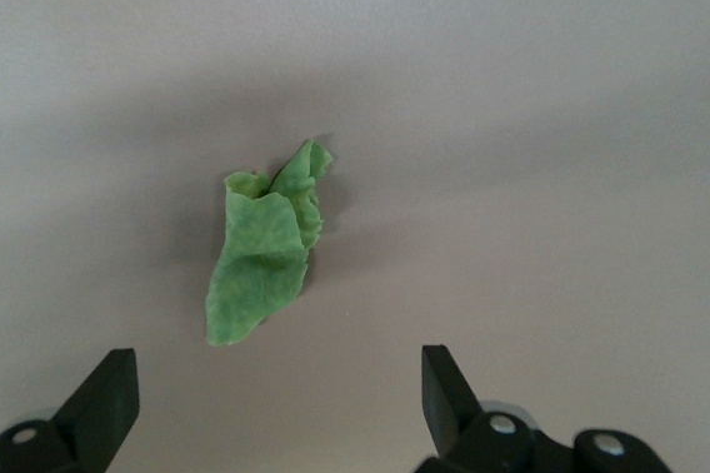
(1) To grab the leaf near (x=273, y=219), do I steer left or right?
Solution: left
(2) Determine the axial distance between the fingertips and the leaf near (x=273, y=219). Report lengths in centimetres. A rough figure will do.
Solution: approx. 12 centimetres
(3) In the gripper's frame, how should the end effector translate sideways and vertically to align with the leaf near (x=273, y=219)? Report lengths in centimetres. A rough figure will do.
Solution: left by 1 centimetre, up by 2 centimetres
